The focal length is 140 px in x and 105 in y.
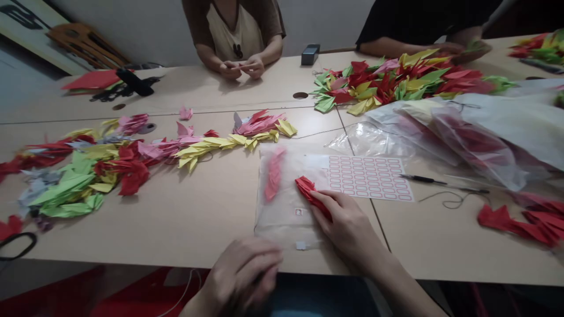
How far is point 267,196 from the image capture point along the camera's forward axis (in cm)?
26.9

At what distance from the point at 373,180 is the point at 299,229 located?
196 millimetres

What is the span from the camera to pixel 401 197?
0.26 m

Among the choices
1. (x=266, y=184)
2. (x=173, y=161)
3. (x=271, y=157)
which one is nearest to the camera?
(x=266, y=184)

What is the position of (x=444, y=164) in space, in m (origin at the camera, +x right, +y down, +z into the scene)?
(0.350, 0.015, 0.290)

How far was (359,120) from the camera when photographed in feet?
1.28

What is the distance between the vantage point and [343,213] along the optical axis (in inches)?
7.72

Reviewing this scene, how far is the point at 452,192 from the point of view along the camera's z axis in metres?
0.26

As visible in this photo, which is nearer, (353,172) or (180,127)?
(353,172)

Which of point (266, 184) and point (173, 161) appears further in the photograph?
point (173, 161)

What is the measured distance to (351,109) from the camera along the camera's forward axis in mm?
410

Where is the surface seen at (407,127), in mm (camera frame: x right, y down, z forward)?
(310, -100, 331)

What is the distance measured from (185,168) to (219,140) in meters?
0.13

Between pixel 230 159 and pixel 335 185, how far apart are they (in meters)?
0.26

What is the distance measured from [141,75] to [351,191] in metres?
1.08

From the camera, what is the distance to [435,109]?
278 millimetres

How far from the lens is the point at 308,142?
355mm

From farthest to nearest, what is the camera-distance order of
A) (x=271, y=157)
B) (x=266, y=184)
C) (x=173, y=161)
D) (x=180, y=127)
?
(x=180, y=127) → (x=173, y=161) → (x=271, y=157) → (x=266, y=184)

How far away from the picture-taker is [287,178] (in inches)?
11.60

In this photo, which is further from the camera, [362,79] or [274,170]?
[362,79]

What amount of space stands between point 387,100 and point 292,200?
451 mm

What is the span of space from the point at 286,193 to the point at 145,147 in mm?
418

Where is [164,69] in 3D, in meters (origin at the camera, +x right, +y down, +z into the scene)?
(-0.572, -0.601, 0.703)
